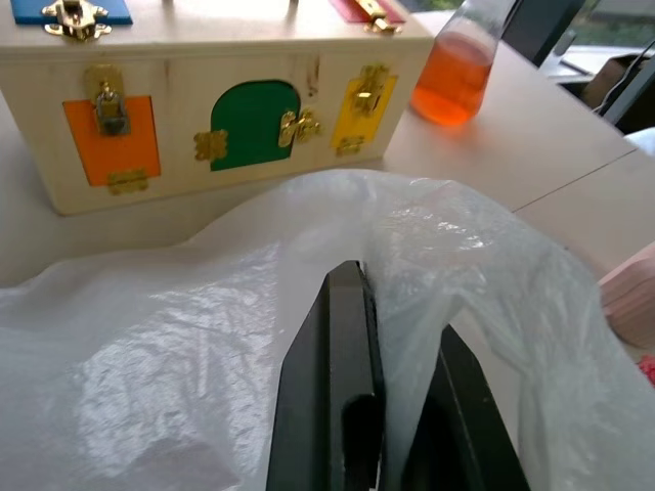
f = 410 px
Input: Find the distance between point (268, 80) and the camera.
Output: Approximately 267 millimetres.
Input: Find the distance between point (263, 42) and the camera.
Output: Approximately 247 millimetres.
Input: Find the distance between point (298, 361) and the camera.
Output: Approximately 68 millimetres.
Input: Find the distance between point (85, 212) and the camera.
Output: Approximately 283 millimetres.
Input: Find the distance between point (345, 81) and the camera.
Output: Approximately 300 millimetres.
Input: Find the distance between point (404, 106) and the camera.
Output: Approximately 353 millimetres.
